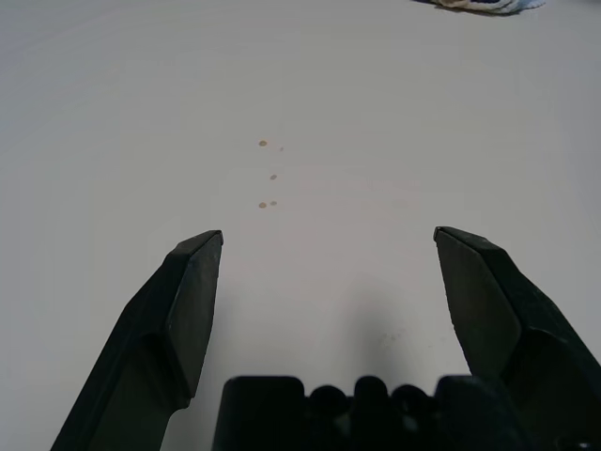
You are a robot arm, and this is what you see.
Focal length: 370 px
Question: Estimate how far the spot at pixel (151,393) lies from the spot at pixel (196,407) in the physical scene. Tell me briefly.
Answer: approx 0.092 meters

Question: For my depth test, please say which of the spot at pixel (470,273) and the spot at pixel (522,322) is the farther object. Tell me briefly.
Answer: The spot at pixel (470,273) is the farther one.

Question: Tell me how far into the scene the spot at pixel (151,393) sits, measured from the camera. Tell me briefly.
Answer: 0.079 meters from the camera.

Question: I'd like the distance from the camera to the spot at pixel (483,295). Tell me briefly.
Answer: 0.094 meters.

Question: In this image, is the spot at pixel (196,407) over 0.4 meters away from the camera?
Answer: no

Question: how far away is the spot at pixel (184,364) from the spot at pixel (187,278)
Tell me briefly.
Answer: Somewhere around 0.020 meters.

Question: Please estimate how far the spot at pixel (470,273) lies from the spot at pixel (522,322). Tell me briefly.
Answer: They're about 0.025 meters apart.

